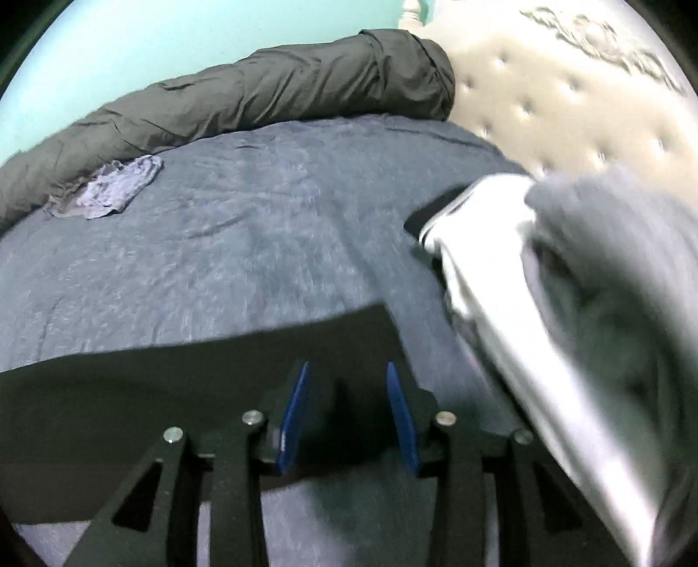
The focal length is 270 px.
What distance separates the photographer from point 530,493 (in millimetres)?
40

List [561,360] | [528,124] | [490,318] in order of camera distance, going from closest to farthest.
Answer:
[561,360] < [490,318] < [528,124]

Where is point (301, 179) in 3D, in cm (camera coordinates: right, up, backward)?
(-6.9, 18.0, -37.2)

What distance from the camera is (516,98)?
0.349 m

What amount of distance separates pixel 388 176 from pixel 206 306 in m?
0.319

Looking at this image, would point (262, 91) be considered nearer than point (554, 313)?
No

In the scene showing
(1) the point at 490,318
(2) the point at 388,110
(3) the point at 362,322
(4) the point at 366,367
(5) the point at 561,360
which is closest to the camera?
(5) the point at 561,360

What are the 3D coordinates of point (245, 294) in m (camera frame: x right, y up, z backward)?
(-0.095, 0.003, -0.237)

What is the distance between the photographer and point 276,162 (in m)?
0.411

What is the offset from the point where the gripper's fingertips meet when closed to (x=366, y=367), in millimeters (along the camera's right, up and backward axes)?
(12, -12, -54)

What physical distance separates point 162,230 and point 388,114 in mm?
601

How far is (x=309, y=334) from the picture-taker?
198mm

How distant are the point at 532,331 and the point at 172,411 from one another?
23.0 cm

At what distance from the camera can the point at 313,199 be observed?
0.337 m

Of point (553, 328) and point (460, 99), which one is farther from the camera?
point (460, 99)

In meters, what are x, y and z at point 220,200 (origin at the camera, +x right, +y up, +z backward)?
(-0.181, 0.139, -0.334)

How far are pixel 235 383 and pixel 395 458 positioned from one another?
0.120 m

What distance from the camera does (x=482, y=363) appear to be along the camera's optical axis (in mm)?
197

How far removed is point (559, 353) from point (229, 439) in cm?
13.5

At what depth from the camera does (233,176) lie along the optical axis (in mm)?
382

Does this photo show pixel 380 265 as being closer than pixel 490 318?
No

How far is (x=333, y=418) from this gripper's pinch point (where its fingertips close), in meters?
0.055

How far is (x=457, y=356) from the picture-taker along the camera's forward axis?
205mm

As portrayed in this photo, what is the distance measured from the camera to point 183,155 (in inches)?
17.45

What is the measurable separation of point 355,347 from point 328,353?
0.020 m

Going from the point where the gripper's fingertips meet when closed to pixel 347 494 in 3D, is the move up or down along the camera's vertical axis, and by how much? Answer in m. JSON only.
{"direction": "down", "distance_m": 0.090}

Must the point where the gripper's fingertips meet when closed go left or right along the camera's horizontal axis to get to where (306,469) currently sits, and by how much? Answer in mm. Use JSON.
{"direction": "left", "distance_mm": 28}
